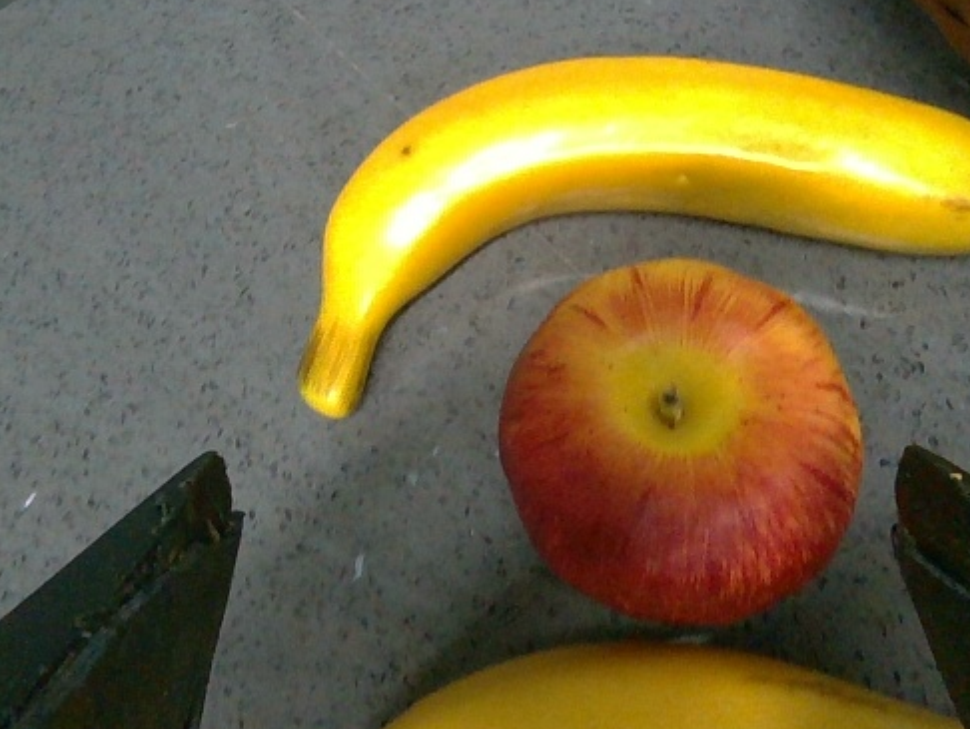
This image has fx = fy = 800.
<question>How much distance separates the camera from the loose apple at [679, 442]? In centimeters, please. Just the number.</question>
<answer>13.8</answer>
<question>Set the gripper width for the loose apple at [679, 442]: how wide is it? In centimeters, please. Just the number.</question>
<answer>6.1</answer>
